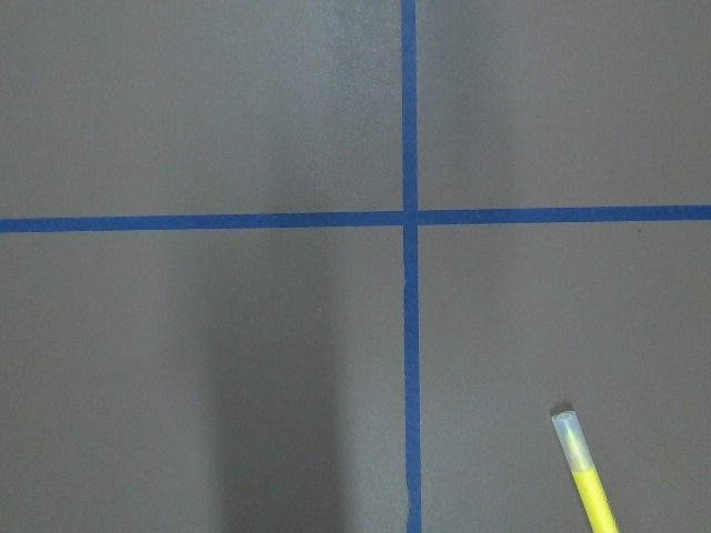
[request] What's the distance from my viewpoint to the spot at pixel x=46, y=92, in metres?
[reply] 0.372 metres
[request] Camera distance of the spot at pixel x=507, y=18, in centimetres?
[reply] 35.4 centimetres
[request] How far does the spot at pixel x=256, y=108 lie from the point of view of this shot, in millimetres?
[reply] 362 millimetres
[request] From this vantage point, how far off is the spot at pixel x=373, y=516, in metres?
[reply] 0.350 metres
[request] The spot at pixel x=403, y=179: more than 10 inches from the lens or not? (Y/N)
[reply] Y
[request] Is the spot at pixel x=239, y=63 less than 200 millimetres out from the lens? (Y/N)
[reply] N
